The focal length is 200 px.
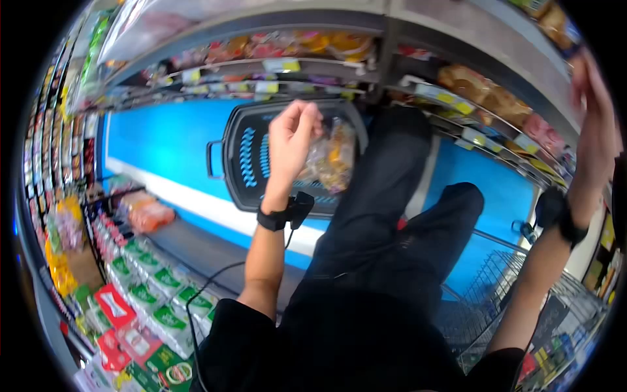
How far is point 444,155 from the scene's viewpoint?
76.0 cm

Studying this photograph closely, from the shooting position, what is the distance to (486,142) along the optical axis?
0.465 metres

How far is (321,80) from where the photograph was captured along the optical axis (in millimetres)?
523

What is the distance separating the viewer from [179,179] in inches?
60.18

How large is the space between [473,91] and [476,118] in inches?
3.88

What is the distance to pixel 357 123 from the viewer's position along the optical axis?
21.58 inches

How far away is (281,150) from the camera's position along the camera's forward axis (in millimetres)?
263

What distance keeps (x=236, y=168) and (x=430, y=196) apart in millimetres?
853

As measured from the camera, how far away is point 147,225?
978 mm

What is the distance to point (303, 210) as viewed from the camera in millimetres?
347

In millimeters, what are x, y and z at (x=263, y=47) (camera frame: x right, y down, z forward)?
(-135, -351, 340)

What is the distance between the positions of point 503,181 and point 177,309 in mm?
1611

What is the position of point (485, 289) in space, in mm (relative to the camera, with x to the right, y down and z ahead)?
(494, 265, 416)

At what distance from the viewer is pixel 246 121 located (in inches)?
26.42

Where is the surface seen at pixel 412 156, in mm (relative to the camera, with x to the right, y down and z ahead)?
(189, -98, 390)
